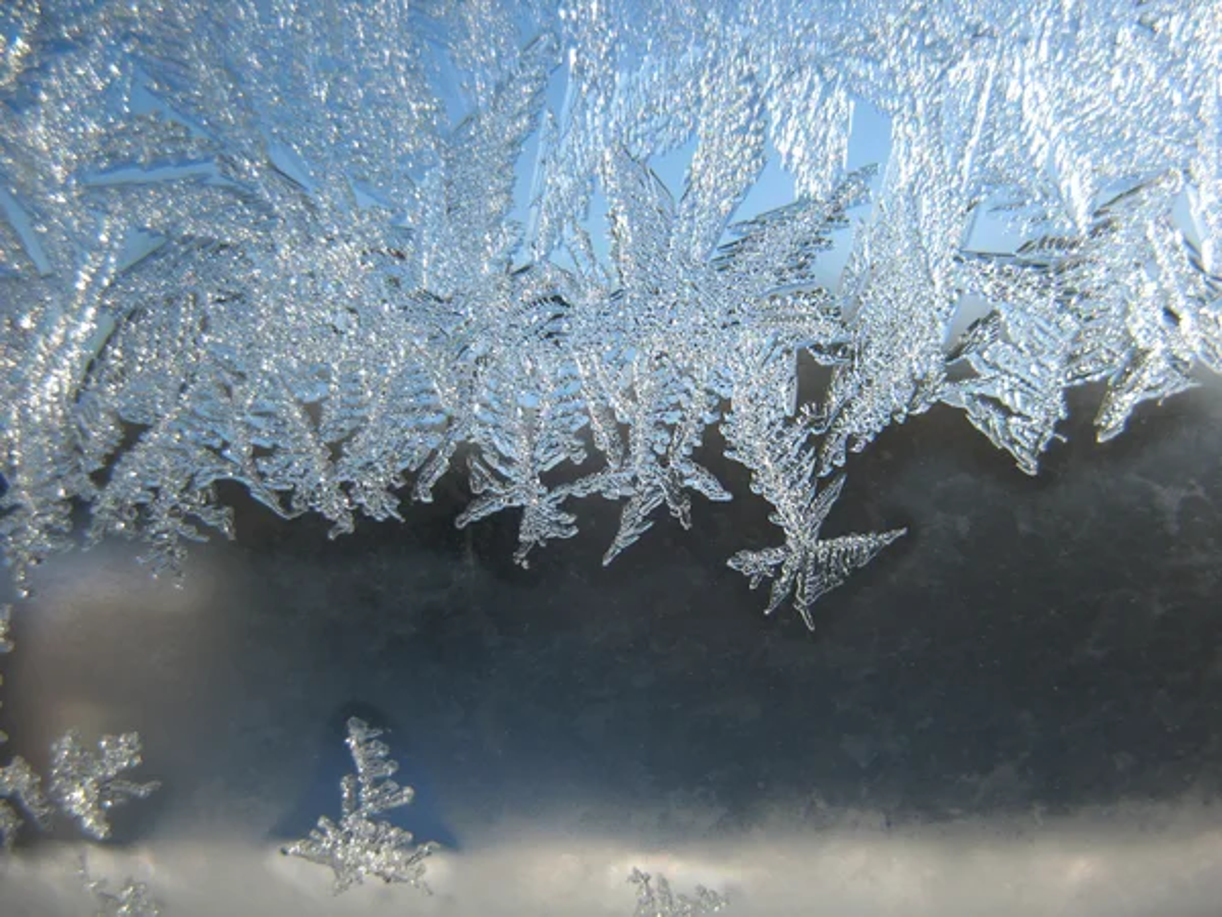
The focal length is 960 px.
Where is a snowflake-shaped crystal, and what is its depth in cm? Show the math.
Location: (365, 824)
Edges: (363, 881), (367, 724)
Span in pixels = √((367 − 363)² + (881 − 724)²) = 157 px
Physical span ≈ 1.2 cm
Depth = focal length × physical span / span in pixels = 960 × 1.2 / 157 = 7.3 cm
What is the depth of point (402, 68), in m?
0.065
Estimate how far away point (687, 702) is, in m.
0.073
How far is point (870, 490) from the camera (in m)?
0.071
